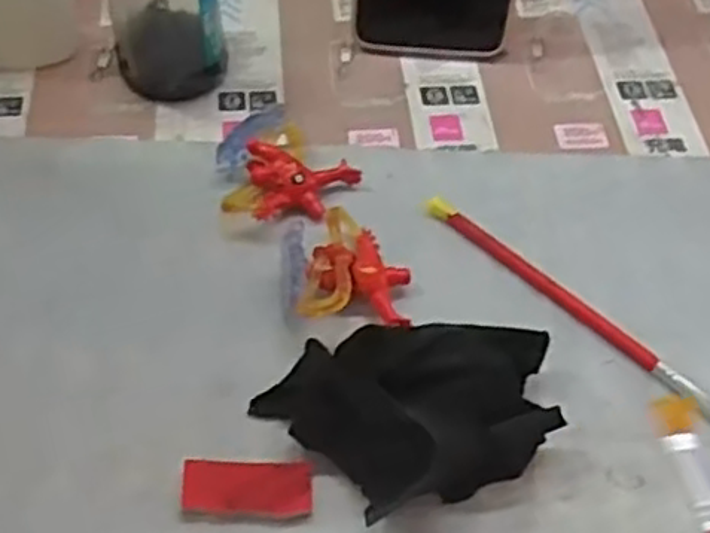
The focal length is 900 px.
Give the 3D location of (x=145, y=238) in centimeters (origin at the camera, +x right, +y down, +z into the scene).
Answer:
(-8.6, -1.1, 36.7)

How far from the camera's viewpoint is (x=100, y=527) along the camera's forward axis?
293 mm

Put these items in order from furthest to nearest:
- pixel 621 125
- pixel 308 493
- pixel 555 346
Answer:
pixel 621 125 > pixel 555 346 > pixel 308 493

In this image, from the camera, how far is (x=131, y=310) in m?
0.345

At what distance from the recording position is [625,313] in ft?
1.192

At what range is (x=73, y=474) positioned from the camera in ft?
0.992

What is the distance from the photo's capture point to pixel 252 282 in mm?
360

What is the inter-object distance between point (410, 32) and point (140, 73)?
0.191 meters

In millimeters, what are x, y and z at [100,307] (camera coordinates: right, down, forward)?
(-98, 16, 343)

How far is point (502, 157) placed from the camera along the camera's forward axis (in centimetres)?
41.0

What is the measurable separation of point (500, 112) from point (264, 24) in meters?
0.127

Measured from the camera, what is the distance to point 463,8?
1.768ft

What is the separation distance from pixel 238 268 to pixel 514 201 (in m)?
0.123

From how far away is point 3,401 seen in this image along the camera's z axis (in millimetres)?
316

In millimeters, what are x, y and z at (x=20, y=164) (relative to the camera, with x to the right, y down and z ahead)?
(-145, -44, 385)

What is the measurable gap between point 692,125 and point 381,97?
14.5cm

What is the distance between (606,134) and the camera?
1.385 ft

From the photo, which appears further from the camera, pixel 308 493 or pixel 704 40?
pixel 704 40

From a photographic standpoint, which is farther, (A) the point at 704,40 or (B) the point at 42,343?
(A) the point at 704,40

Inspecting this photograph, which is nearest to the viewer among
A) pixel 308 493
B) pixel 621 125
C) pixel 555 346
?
pixel 308 493

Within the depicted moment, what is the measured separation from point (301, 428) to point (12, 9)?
24.7cm

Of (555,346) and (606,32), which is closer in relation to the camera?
(555,346)

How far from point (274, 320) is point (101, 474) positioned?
87 mm
